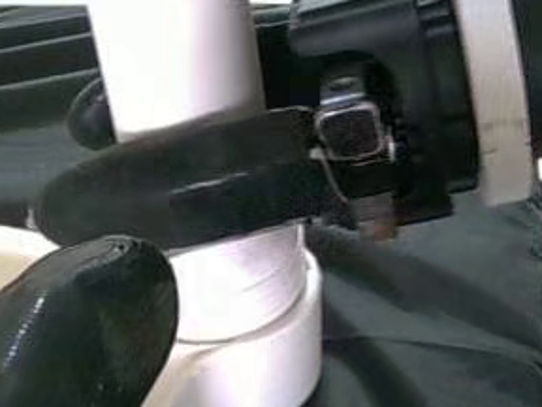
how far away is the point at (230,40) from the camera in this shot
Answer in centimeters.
15.6
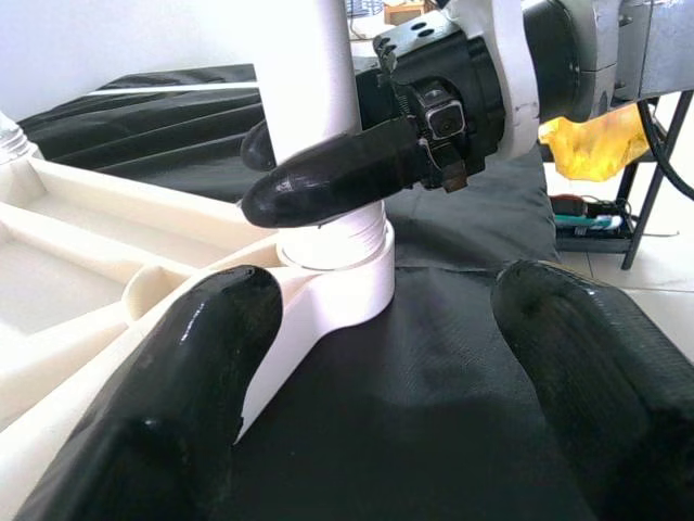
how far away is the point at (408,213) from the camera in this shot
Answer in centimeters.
29.6
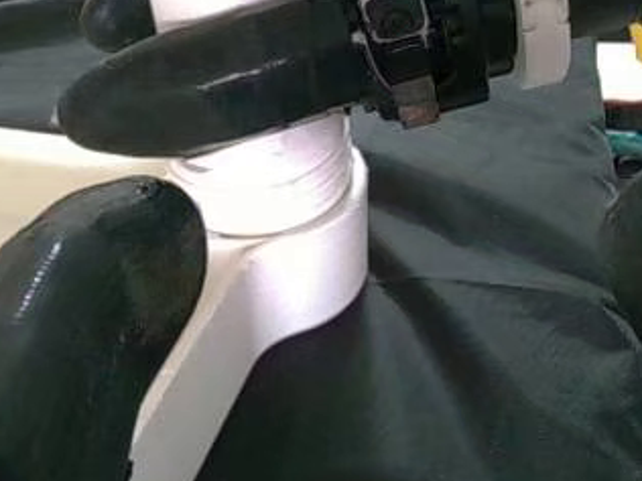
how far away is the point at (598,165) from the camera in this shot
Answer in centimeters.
29.4
